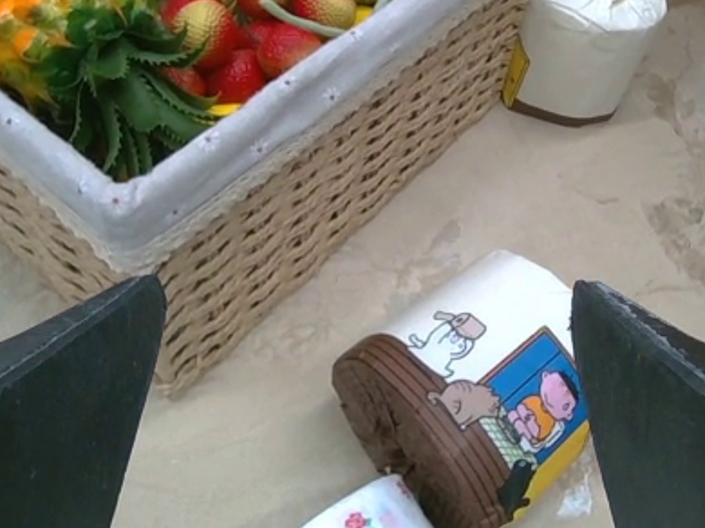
Suppose the camera were aimed squarely at the cream-wrapped roll at [595, 13]. Which way, right or left, should it pan to center the paper towel roll at [461, 402]?
Left.
In the camera view, does sliding the cream-wrapped roll at [595, 13] toward the paper towel roll at [461, 402] mean moving it right or left?
Left.
Would the cream-wrapped roll at [595, 13] need a longer hook than the paper towel roll at [461, 402] to pull it in to the camera?
Yes.
